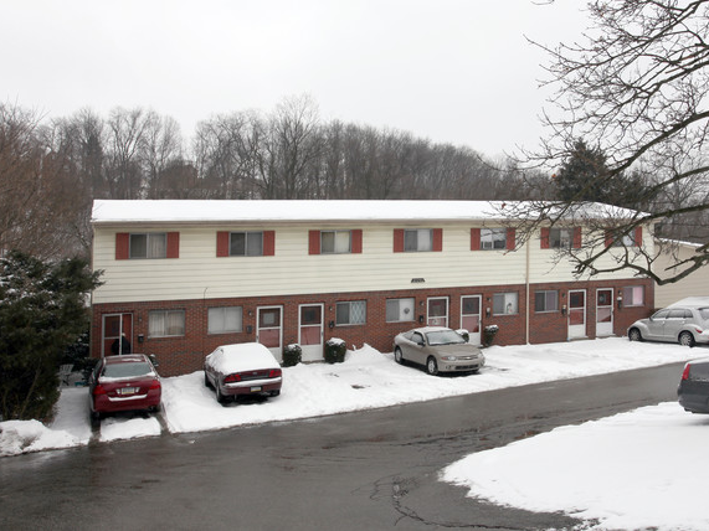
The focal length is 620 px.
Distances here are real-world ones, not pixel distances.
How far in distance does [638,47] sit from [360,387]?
495 inches

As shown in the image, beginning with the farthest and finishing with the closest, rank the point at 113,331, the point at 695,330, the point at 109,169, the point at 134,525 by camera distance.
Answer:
the point at 109,169
the point at 695,330
the point at 113,331
the point at 134,525

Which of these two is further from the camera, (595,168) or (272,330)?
(272,330)

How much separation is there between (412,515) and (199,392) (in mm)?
11474

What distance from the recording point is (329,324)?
73.3 feet

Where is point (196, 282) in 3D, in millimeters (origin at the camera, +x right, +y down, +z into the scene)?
(-5266, 559, 20573)

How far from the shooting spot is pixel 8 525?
7.94m

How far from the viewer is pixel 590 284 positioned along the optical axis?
26.9m

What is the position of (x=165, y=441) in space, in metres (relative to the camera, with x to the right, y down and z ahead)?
(-4.10, 3.81, 13.38)

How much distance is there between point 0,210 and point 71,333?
501 centimetres

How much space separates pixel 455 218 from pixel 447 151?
57037mm

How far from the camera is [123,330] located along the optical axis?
19.7 meters

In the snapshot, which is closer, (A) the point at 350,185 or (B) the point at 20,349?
(B) the point at 20,349

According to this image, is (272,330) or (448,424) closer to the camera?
(448,424)

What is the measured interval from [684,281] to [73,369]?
95.3 ft

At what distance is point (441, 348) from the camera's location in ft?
65.9

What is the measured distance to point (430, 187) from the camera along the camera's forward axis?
71.4 meters

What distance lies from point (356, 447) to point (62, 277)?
8.49m

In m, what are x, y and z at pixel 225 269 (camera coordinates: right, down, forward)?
(-4.38, 0.15, 20.90)

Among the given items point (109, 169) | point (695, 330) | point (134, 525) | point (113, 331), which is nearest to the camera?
point (134, 525)

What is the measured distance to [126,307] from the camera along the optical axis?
19.7 m

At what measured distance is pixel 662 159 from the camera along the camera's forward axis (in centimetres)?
935

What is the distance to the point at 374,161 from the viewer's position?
66.1 metres
